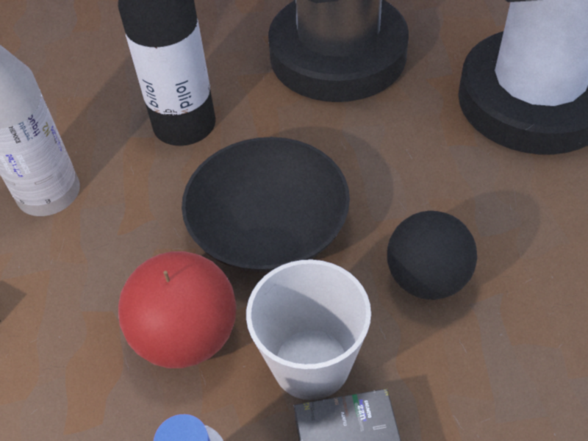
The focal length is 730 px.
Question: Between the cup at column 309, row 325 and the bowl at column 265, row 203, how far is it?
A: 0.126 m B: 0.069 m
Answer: A

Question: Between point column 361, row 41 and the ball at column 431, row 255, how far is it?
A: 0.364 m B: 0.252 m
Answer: B

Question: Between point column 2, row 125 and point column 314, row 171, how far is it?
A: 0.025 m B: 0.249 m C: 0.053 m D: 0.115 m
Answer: B

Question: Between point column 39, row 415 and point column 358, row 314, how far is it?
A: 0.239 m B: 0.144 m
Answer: A

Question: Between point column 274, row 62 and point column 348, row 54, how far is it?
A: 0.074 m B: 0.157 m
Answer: A

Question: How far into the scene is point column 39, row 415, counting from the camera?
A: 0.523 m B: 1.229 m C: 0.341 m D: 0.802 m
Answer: A

